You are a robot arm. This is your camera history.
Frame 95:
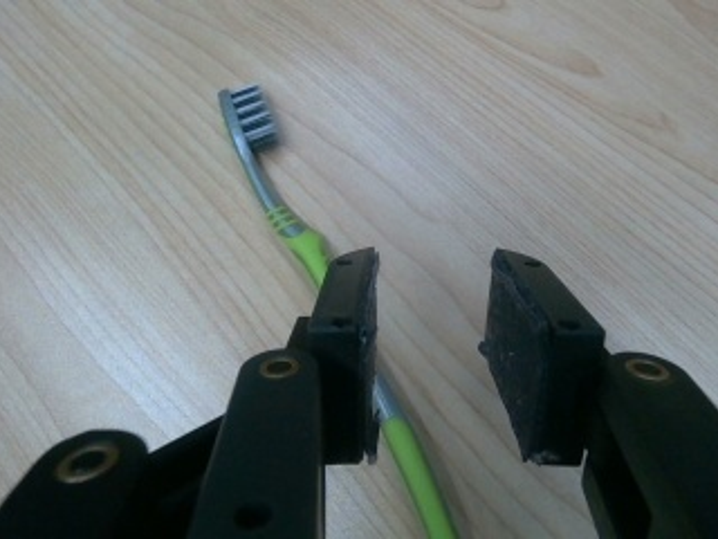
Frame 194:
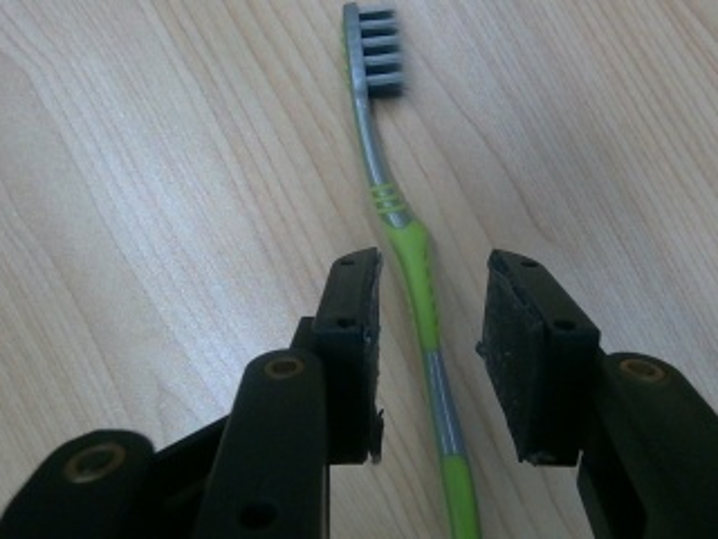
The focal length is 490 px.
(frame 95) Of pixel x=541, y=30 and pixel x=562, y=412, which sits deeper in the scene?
Pixel x=541, y=30.
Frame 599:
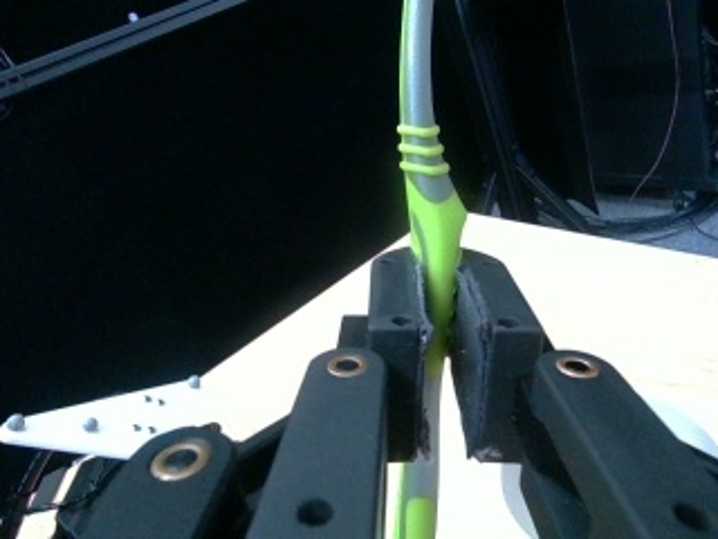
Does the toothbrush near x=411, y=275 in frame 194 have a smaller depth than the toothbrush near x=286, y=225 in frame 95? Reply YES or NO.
YES.
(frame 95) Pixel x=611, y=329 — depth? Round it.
16 centimeters.
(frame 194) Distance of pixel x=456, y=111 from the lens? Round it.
15 centimeters.
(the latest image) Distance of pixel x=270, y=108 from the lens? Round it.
117 centimeters.
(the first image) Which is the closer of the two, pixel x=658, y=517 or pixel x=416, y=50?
Pixel x=658, y=517.
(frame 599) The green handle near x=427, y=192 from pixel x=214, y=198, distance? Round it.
112 centimeters.
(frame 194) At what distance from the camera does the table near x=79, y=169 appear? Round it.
15 centimeters.
